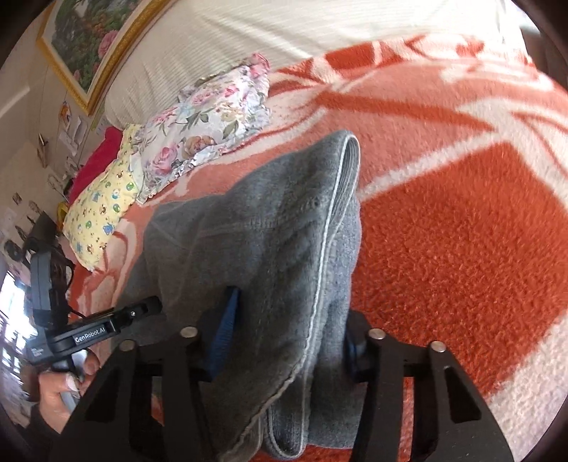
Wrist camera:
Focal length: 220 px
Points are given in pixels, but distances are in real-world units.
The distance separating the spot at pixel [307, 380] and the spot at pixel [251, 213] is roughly 9.1 centimetres.
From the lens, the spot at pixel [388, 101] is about 23.5 centimetres away.
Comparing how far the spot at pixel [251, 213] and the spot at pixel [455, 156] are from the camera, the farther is the spot at pixel [455, 156].
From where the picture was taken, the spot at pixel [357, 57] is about 35.5 centimetres away.
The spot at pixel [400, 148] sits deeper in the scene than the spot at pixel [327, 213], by 8.7 centimetres.
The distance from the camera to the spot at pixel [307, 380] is 7.6 centimetres.
